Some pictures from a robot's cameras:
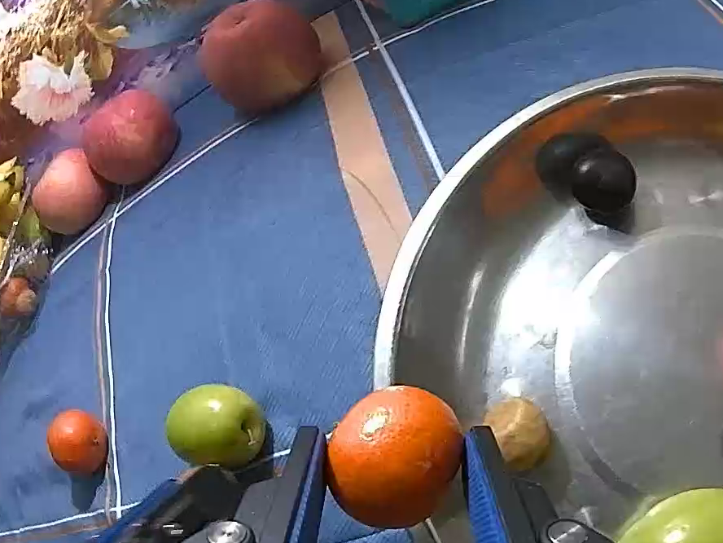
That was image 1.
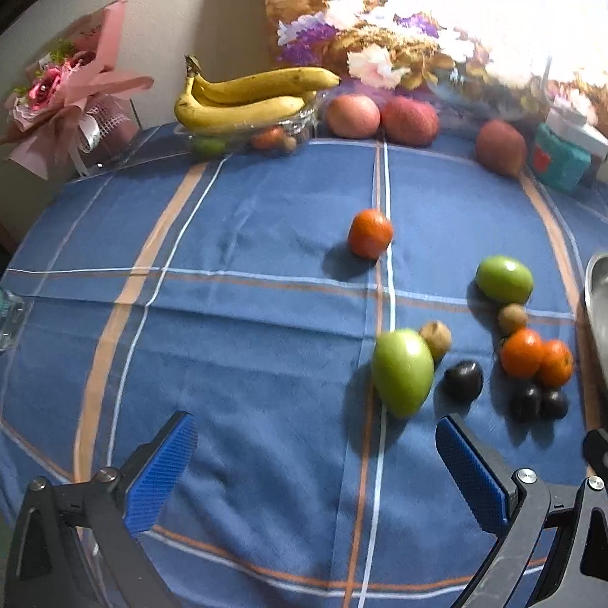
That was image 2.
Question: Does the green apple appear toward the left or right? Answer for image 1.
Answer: Left

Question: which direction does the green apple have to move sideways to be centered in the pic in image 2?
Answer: Left

